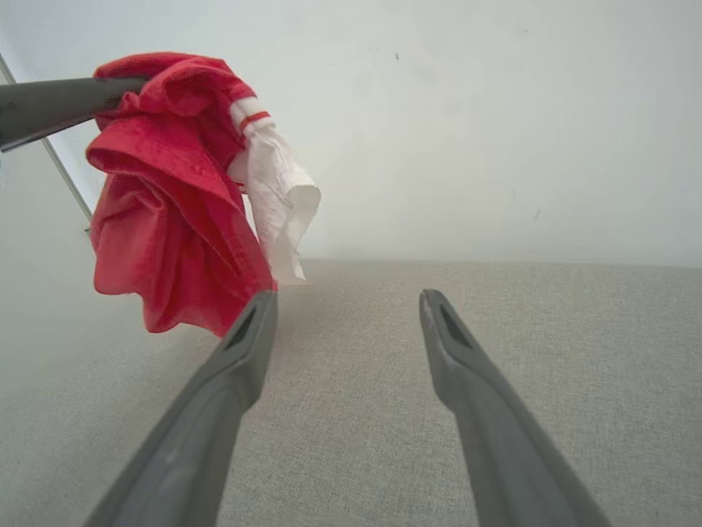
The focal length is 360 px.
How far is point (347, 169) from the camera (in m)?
0.61
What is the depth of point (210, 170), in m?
0.22
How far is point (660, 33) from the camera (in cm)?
37.2
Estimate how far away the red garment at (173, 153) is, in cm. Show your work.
Physical span ≈ 17.7 cm
Endpoints: (165, 53), (187, 323)
Span in the image = √((187 − 165)² + (323 − 53)²) = 271 px
Depth = focal length × physical span / span in the image = 360 × 17.7 / 271 = 23.5 cm
